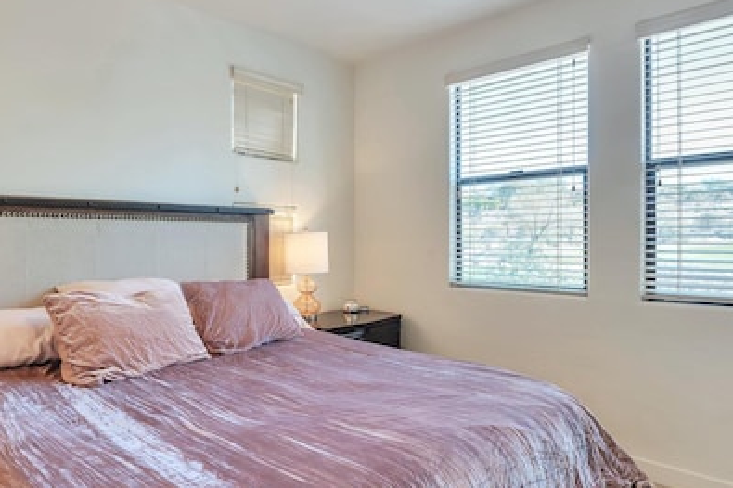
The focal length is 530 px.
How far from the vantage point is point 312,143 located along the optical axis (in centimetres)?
406

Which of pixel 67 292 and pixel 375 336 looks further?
pixel 375 336

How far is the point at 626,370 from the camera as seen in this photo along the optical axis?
3.16 m

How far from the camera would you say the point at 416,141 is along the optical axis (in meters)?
4.03

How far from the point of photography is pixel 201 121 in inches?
129

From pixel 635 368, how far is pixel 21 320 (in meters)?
3.13

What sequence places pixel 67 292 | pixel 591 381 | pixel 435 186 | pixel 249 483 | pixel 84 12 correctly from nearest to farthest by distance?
pixel 249 483 < pixel 67 292 < pixel 84 12 < pixel 591 381 < pixel 435 186

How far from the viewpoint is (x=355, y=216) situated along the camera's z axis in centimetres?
439

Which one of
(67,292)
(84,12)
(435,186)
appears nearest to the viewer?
(67,292)

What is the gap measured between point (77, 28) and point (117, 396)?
2077mm

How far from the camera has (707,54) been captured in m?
2.96

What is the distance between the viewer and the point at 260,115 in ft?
12.1

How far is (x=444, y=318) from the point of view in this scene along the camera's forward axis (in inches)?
153

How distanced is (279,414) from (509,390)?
828 millimetres

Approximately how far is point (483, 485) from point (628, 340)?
2.12m

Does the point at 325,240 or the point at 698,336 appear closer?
the point at 698,336

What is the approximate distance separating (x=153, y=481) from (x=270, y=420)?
48 cm

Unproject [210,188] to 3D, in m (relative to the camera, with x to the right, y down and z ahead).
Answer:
(-1.03, -0.36, 3.34)

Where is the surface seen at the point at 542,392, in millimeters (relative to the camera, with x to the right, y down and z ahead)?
(598, 522, 1946)

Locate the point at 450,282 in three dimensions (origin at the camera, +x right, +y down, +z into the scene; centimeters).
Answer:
(56, 28, 386)

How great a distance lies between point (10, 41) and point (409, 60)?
2655 millimetres

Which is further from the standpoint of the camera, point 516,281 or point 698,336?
point 516,281

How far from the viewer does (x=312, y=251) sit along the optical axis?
11.7ft
